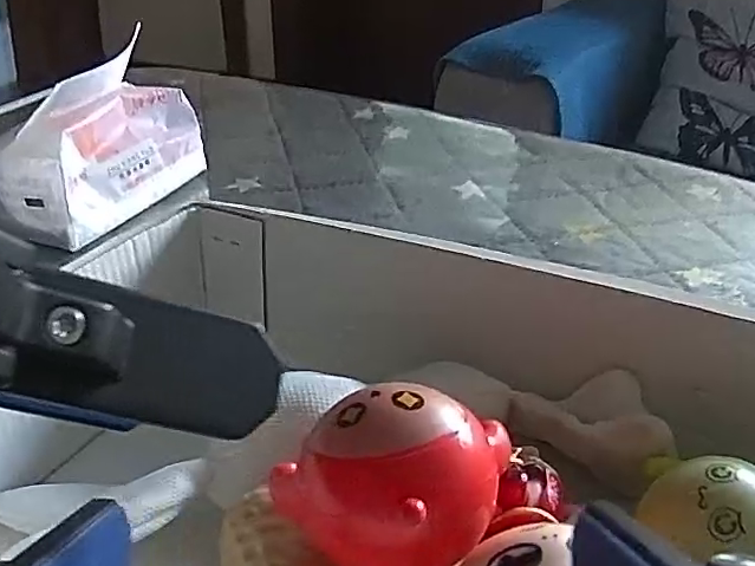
Suppose the red round toy @ <392, 495> is moved to where the green-yellow face toy @ <711, 499> now sits. Which way does it go in the image, left or right?
right

To avoid crossing, the arm entering from the image's right edge should take which object, the tissue pack or the green-yellow face toy @ <711, 499>?
the green-yellow face toy

Using only one horizontal arrow key, which one, left or right, walks a crosshair from the red round toy @ <392, 495> onto the tissue pack?
left

Were both items moved onto the same ray from the camera without changing their distances, which would be the occluded one, the tissue pack or the green-yellow face toy @ <711, 499>?
the tissue pack

